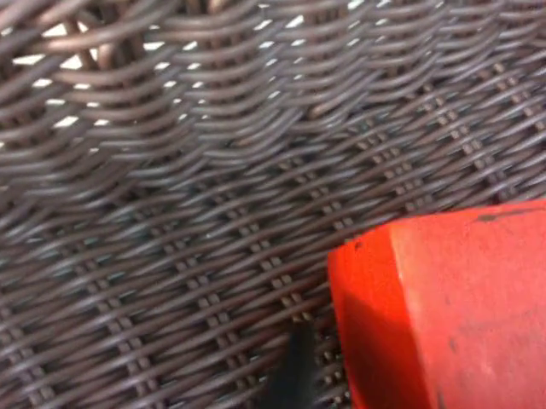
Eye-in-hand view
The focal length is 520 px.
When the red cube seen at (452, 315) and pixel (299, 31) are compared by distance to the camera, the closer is the red cube seen at (452, 315).
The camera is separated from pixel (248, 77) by 0.125 m.
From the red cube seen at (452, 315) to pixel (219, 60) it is 0.071 m.
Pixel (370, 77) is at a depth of 0.144 m.
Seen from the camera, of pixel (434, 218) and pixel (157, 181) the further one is pixel (157, 181).
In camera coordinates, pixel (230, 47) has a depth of 0.113 m.
